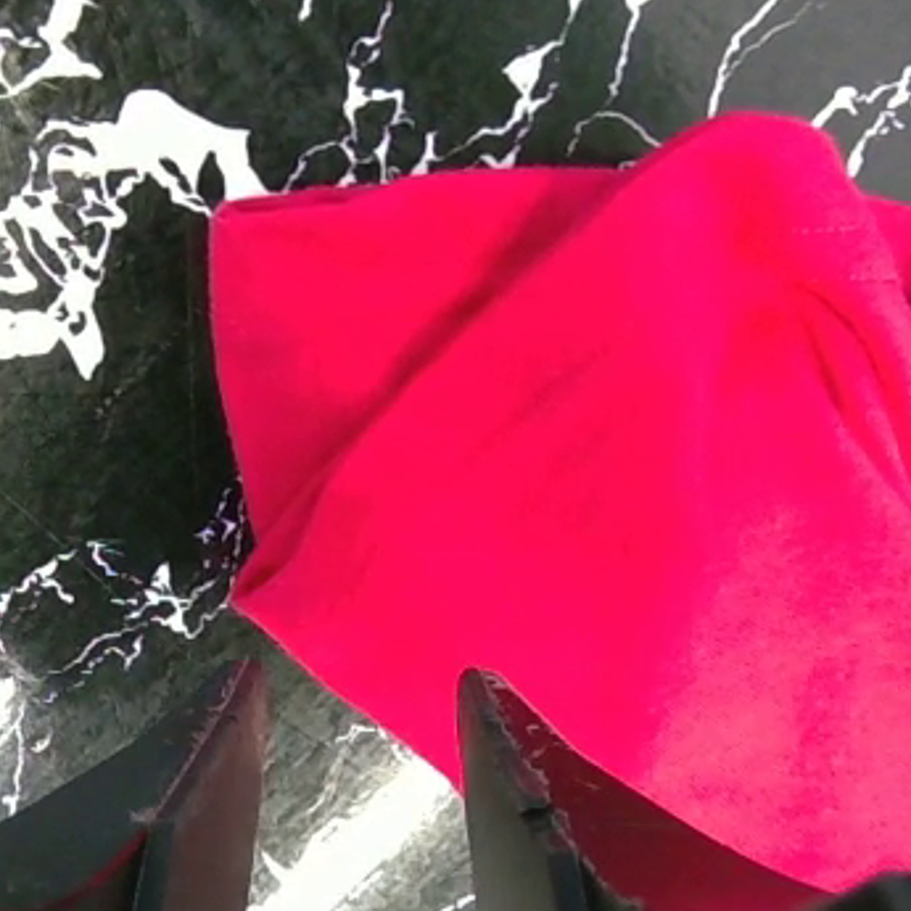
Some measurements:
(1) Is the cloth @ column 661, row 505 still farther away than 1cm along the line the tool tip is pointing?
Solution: yep
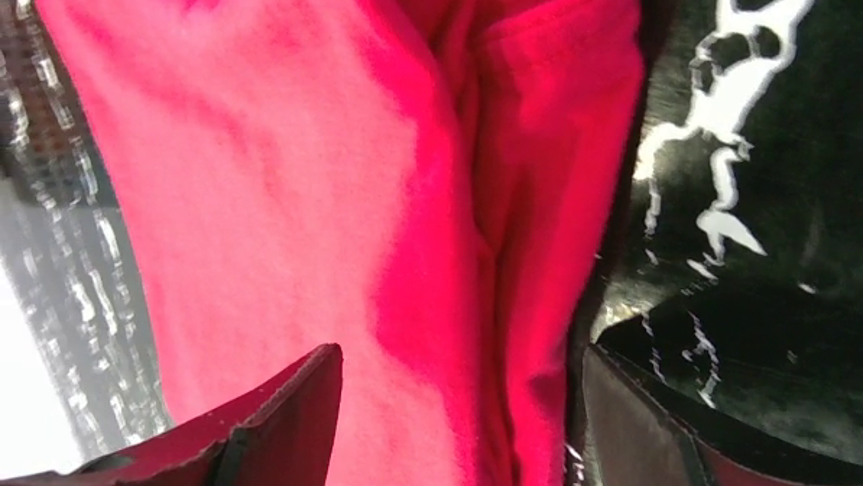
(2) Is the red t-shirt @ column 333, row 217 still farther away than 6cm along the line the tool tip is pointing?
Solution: nope
